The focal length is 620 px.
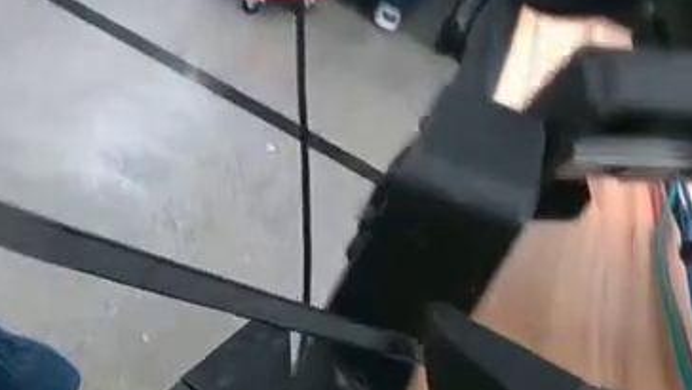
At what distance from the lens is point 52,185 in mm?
1108

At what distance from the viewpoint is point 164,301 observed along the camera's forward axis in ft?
3.34

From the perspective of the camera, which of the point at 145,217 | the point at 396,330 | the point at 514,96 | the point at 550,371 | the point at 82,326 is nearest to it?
the point at 550,371

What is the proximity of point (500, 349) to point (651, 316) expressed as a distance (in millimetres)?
140

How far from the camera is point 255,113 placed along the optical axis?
1525 millimetres

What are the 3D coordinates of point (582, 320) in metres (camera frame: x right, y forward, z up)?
(0.070, 0.187, -0.037)

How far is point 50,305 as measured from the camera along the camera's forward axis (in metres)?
0.93

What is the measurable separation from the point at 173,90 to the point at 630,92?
1439 mm

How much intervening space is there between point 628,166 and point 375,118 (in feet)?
5.11

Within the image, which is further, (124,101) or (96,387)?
(124,101)

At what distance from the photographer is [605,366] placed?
17.5cm

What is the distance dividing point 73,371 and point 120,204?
381 millimetres

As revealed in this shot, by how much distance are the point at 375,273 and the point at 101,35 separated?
1603mm

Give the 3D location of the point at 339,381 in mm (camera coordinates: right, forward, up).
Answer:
(-2, 132, -40)

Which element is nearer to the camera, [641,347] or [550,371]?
[550,371]

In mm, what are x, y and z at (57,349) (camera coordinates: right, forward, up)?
(-432, 881, -231)

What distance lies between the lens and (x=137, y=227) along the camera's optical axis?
1.11 meters

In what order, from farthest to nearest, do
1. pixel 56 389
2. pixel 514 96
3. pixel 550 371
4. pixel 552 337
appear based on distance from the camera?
pixel 56 389, pixel 514 96, pixel 552 337, pixel 550 371

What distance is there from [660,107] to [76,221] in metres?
1.08

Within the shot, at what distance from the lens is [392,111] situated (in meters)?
1.78

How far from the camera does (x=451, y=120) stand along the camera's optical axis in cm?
12.9

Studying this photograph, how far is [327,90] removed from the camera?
1.73 metres
